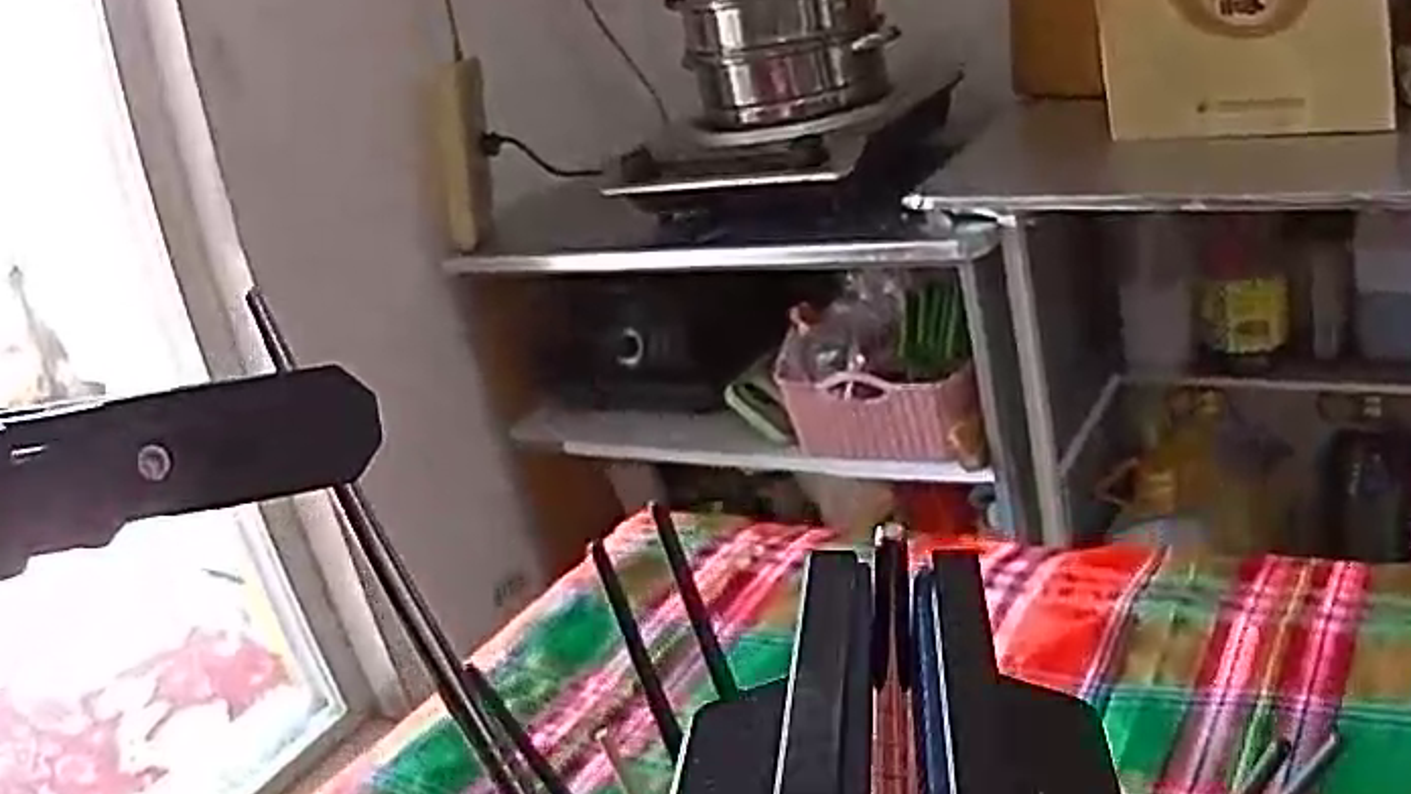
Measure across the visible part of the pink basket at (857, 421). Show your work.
Physical size ≈ 23.1 cm
Edge pixels: (781, 399), (981, 422)
Size in the image = √((981 - 781)² + (422 - 399)²) = 201 px
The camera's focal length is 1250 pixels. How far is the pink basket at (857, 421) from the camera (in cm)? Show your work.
Depth = focal length × physical size / size in the image = 1250 × 23.1 / 201 = 143.7 cm
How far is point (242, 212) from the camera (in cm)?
128.6
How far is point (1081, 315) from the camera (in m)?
1.415
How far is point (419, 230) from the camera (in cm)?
149.6
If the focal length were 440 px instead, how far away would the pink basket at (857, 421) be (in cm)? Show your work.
Depth = focal length × physical size / size in the image = 440 × 23.1 / 201 = 50.6 cm
